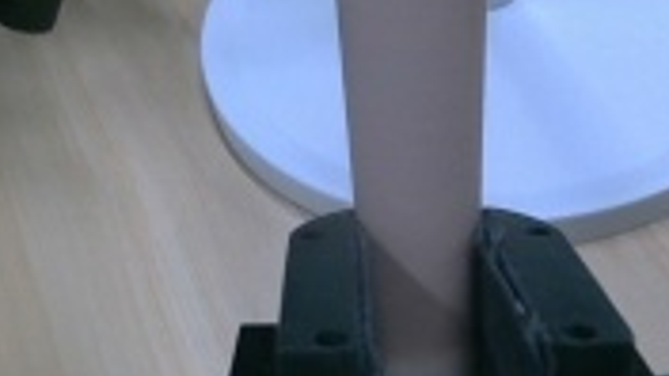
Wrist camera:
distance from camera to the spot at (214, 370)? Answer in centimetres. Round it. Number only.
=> 22
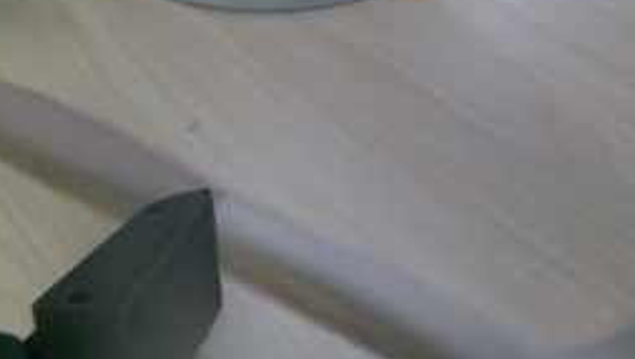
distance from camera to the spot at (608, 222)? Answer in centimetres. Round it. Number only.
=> 16
